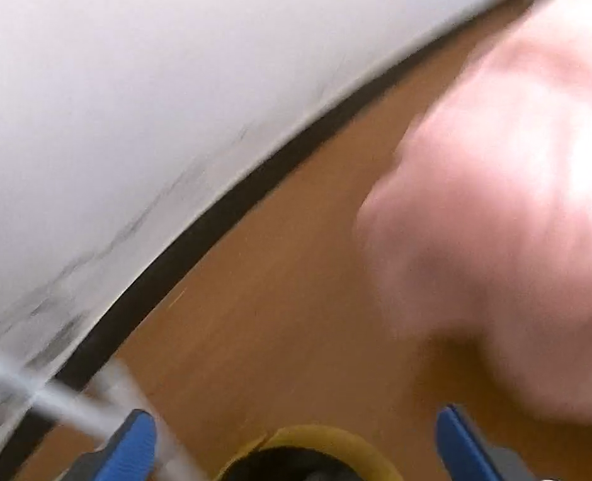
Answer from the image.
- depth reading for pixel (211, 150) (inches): 35.9
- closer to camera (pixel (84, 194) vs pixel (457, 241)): pixel (457, 241)
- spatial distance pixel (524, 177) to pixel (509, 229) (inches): 2.5
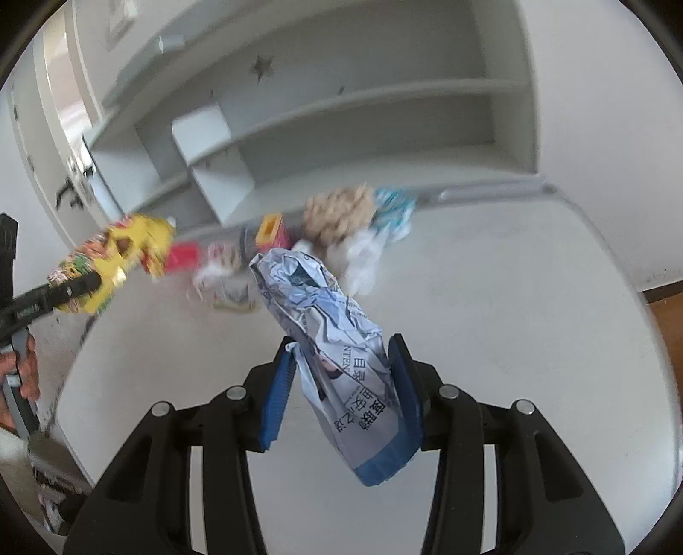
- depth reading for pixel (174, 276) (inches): 13.2
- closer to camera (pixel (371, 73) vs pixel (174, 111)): pixel (371, 73)
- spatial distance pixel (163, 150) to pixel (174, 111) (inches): 4.2
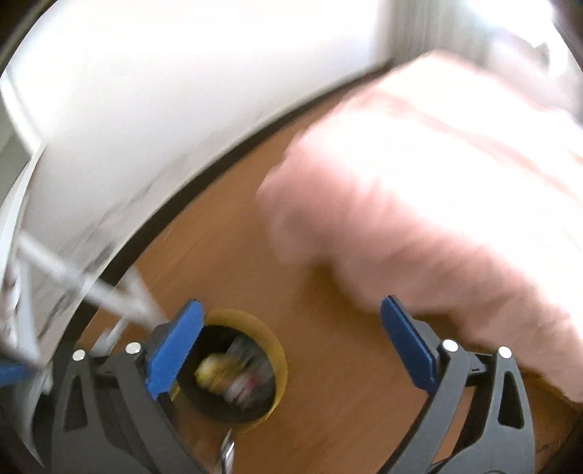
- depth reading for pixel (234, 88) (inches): 30.6
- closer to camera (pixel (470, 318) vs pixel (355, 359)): pixel (470, 318)
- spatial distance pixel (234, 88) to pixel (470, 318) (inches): 43.4
